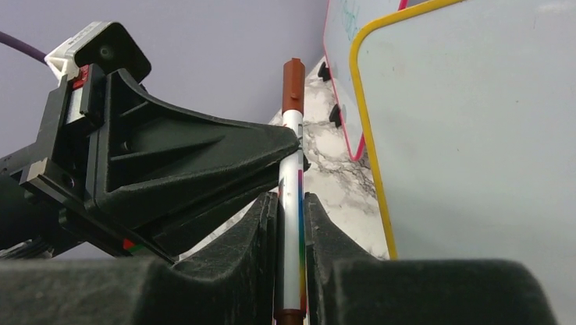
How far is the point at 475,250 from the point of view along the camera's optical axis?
218mm

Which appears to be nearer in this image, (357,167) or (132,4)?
(357,167)

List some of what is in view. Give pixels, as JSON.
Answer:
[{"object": "pink board", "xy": [360, 15]}]

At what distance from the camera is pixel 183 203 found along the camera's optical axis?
14.4cm

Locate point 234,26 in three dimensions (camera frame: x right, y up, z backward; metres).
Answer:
(-0.106, 0.270, -0.673)

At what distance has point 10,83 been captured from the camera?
1.648ft

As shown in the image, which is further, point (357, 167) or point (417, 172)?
point (357, 167)

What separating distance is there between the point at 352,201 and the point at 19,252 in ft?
1.205

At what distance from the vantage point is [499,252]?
20.9 cm

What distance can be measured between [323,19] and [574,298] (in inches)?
29.09

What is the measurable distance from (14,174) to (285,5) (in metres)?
0.679

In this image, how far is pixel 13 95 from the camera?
0.508 m

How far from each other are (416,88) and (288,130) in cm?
10.4

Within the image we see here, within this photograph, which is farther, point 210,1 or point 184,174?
point 210,1

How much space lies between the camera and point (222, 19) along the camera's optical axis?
0.656m

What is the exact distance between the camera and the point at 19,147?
20.73 inches

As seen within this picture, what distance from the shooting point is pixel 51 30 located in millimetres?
513

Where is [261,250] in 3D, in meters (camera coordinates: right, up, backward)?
(-0.006, -0.022, -0.086)
